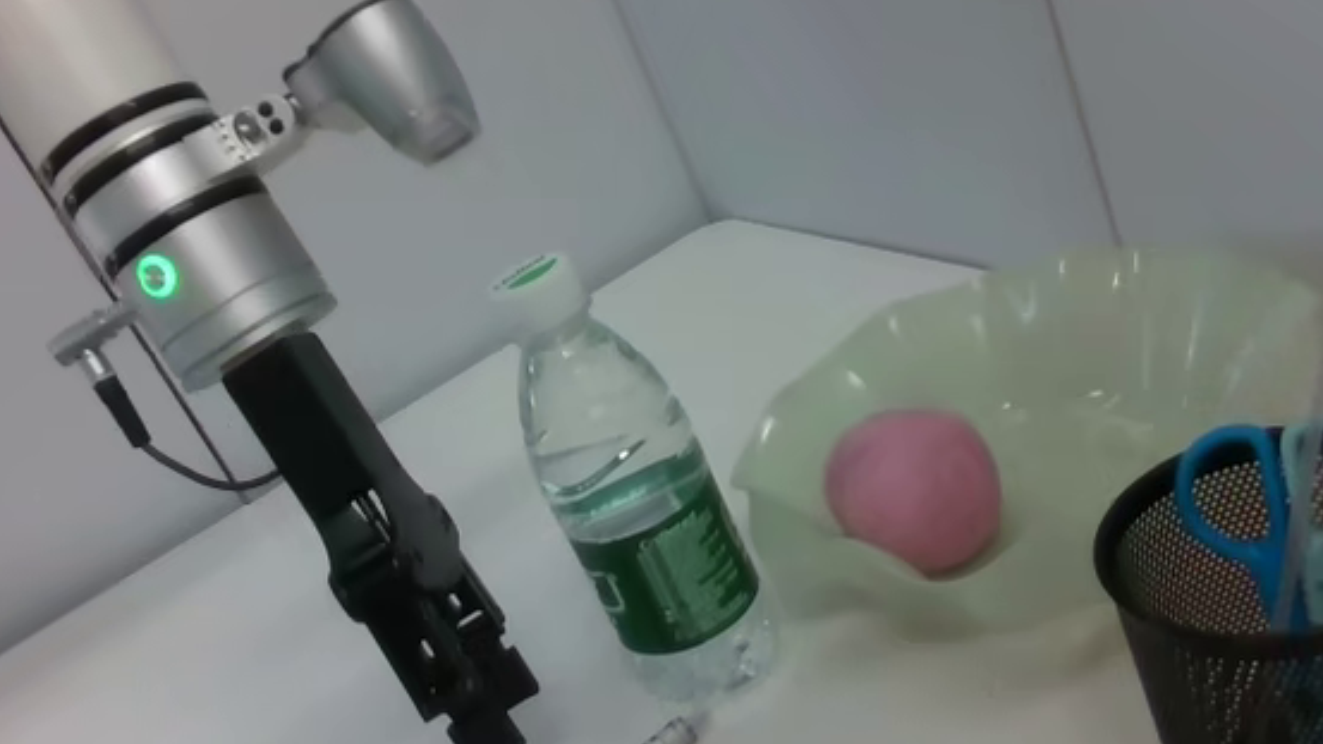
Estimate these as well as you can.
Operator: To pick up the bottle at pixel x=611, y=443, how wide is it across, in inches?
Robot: about 2.3 in
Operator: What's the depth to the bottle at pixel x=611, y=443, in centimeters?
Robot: about 50.4 cm
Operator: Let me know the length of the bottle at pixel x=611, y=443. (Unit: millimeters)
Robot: about 177 mm
